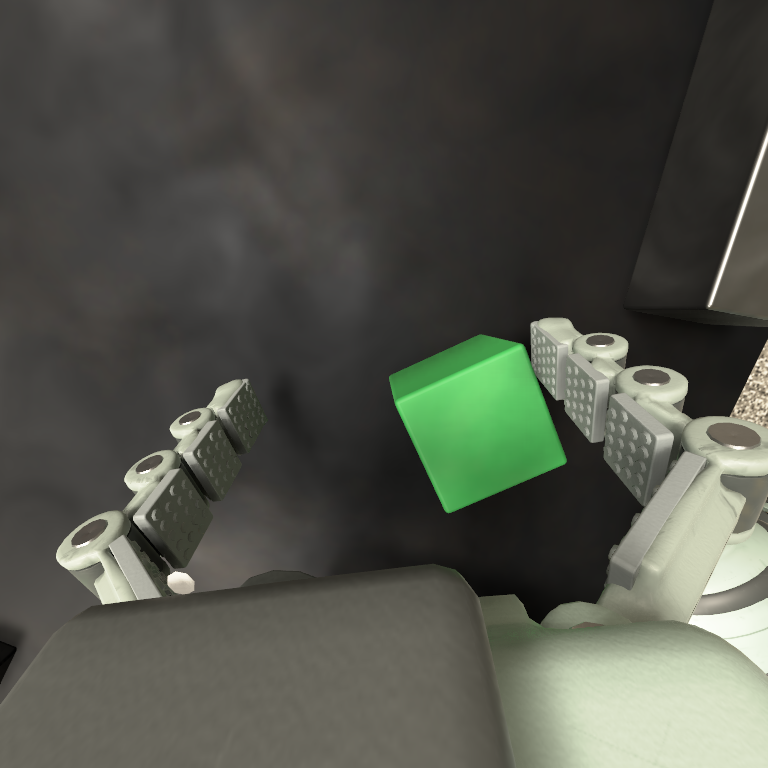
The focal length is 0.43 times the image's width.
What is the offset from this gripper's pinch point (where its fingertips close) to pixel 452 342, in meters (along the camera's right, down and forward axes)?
(0.035, -0.018, 0.040)

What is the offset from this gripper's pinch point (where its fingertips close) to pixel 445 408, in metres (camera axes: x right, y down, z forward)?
(0.022, 0.014, -0.010)

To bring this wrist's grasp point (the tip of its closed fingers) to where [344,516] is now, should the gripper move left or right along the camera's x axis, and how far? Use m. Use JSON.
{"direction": "left", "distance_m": 0.025}

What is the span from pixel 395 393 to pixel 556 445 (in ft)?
0.225

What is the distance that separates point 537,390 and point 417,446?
0.170 feet

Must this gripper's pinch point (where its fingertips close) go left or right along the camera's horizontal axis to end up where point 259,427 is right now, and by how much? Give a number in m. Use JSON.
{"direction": "left", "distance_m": 0.056}

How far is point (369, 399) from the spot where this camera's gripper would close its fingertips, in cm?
4.7

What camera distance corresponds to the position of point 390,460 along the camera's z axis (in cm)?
20.2

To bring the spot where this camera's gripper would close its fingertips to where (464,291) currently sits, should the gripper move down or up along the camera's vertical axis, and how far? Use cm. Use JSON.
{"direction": "up", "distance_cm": 4.4}

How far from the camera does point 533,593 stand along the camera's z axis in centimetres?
22.4

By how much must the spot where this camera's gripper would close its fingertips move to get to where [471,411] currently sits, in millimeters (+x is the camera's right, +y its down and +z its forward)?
(33, 15, -10)

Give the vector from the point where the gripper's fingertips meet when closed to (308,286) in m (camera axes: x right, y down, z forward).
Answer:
(-0.040, -0.046, 0.031)

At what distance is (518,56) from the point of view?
0.163 m

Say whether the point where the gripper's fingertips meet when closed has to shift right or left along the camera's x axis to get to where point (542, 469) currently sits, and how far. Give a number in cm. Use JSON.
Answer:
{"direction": "right", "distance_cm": 6.3}

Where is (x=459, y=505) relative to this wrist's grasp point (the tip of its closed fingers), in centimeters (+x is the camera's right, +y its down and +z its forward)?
(3.0, 5.5, -0.1)

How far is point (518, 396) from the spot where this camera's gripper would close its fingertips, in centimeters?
5.3

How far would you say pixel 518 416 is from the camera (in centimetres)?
14.1

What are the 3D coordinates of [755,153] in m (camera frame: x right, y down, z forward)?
(0.136, -0.085, 0.130)

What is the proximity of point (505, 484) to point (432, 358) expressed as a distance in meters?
0.070

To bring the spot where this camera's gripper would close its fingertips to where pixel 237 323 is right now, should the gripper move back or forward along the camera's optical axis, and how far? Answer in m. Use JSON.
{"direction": "forward", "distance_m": 0.034}
